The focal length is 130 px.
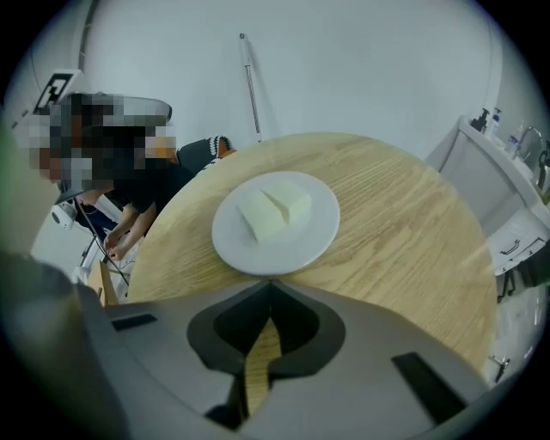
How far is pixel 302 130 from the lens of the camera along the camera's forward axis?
594 mm

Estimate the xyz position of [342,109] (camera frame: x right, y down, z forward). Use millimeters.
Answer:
(304, -490, 444)

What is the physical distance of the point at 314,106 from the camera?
18.77 inches

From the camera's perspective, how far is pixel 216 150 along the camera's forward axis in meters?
0.749

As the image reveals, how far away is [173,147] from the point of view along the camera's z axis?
3.015 ft

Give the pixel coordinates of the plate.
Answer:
(303, 242)

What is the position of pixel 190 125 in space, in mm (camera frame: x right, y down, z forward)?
(-607, -670, 714)

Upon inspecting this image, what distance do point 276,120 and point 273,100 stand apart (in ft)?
0.338

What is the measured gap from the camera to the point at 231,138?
75.6cm

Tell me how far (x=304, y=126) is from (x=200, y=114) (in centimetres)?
66.9

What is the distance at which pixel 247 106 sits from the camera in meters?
0.557

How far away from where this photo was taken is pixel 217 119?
0.658 metres

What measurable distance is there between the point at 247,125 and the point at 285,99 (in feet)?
0.885

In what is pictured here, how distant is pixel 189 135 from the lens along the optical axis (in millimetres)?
794

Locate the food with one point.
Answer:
(276, 211)
